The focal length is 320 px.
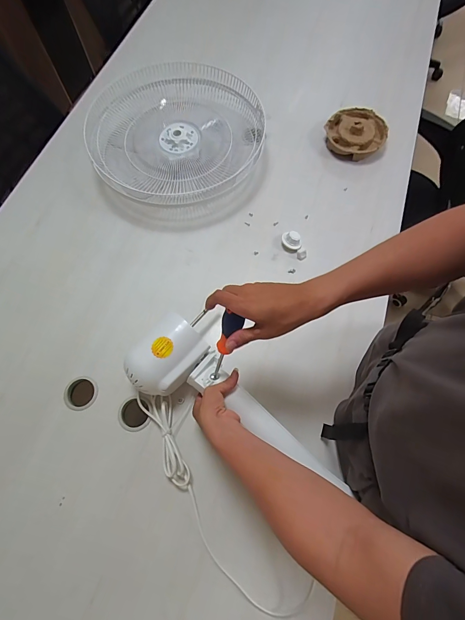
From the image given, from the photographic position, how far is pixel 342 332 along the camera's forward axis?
26.83 inches

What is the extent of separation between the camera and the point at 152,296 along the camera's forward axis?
0.778 meters

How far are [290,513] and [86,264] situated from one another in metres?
0.671

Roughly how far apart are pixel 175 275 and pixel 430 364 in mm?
565

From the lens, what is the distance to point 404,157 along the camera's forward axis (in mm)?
868

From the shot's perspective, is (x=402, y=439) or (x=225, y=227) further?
(x=225, y=227)

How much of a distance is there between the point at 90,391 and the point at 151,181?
0.507m

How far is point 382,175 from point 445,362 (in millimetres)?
698

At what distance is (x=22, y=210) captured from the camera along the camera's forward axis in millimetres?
829

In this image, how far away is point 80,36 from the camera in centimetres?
166.8

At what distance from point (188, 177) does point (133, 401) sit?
0.535 meters

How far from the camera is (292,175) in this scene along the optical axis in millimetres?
851

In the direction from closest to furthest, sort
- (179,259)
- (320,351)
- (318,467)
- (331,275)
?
(331,275) → (318,467) → (320,351) → (179,259)

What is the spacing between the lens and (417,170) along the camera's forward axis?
1120 mm

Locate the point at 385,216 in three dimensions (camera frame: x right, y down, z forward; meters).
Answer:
(0.403, -0.246, 0.848)

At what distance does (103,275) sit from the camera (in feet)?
2.531

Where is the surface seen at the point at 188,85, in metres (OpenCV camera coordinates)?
(-0.121, -0.622, 0.893)

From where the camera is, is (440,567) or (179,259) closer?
(440,567)

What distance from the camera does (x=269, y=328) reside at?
17.08 inches

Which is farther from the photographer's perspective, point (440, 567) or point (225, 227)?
point (225, 227)

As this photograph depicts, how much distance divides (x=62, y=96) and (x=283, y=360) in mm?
1872

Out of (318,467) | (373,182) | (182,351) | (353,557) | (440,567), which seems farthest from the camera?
(373,182)

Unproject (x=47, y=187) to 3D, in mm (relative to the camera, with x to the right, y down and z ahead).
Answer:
(-504, -332, 876)
